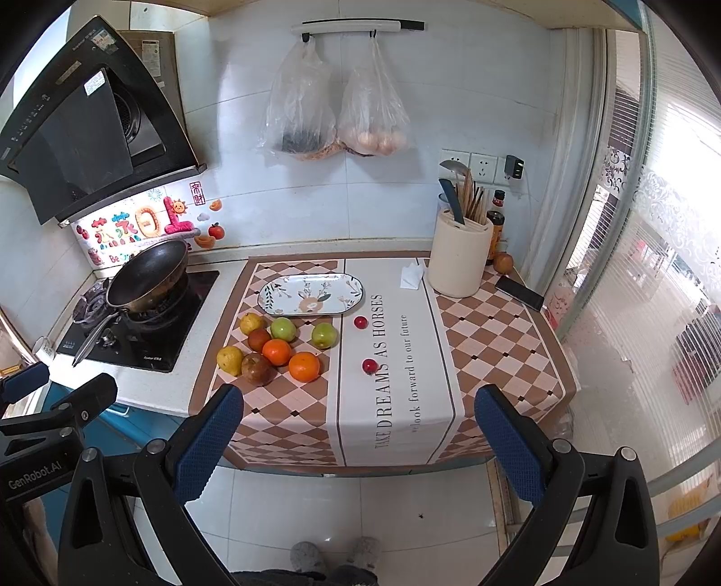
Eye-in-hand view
Of the empty patterned oval plate near <311, 293> and the cream utensil holder near <459, 257>, which one is farther from the camera?
The empty patterned oval plate.
Please tell me the depth of the phone near <518, 293> as seen from the camera. In centimetres, please.
73.0cm.
Let me check the distance from the spot at <236, 298> to the folded tissue near <412, 276>. In centimetres, please.
51.0cm.
Could you tell me how far apart the cream utensil holder near <459, 257> and the empty patterned oval plate near <311, 293> really are, in centimetres?
39.7cm.
Distance of the spot at <269, 122> relative to the phone near <518, 293>, in centimetres?
80.1cm.
Depth reading at the spot at <131, 286>, in centimetres?
67.4cm.
So how far away from us is the folded tissue near <412, 276> in this picture, in centimetres?
77.6cm.
What is the depth value of the spot at <307, 426>, in centimetres?
49.9cm.
